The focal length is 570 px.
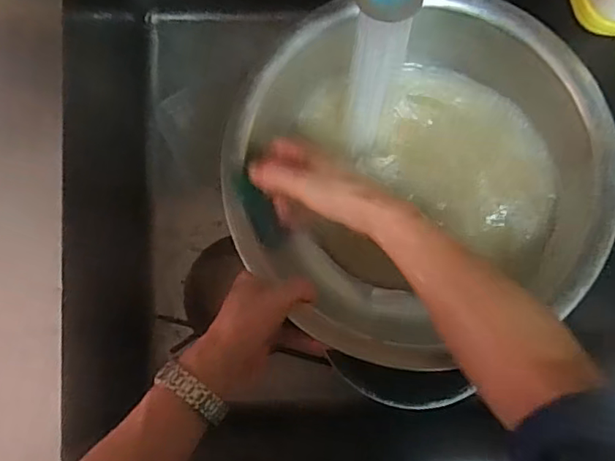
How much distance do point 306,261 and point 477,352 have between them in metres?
0.199

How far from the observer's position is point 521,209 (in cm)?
54.9

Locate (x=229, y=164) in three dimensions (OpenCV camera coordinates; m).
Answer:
(-0.067, -0.056, 0.491)

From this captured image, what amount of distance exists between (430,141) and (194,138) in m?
0.305

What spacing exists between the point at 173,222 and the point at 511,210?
40.8 cm

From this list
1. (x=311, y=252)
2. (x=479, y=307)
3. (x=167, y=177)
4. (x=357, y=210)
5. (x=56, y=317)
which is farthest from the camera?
(x=167, y=177)

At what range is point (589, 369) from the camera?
0.334 metres

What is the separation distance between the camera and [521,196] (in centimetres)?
55.2

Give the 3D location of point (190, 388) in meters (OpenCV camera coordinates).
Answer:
(-0.081, 0.111, 0.396)

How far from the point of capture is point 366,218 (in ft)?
1.450

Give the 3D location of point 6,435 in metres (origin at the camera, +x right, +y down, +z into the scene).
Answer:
(-0.252, 0.173, 0.477)

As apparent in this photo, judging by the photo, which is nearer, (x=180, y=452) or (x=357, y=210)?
(x=180, y=452)

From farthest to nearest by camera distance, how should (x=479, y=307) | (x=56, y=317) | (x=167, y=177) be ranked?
(x=167, y=177)
(x=56, y=317)
(x=479, y=307)

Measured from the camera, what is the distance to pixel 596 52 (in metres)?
0.643

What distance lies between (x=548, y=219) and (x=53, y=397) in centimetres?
47.2

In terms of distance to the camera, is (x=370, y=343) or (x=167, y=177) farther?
(x=167, y=177)

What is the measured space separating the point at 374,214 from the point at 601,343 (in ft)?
0.863

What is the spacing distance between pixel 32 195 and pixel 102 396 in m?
0.218

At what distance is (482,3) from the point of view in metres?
0.516

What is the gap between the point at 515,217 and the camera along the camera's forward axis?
21.58 inches

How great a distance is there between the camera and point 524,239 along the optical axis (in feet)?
1.764

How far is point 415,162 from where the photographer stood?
568mm

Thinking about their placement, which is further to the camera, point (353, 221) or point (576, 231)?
point (576, 231)
